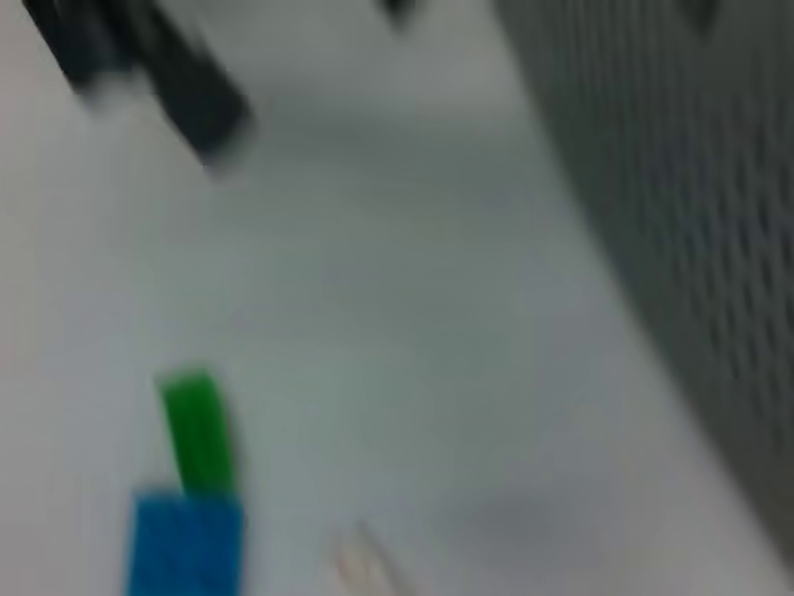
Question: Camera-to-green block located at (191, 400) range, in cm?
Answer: 25.7

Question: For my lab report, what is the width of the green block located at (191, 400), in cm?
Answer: 1.5

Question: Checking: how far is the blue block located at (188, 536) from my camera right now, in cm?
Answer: 24.3

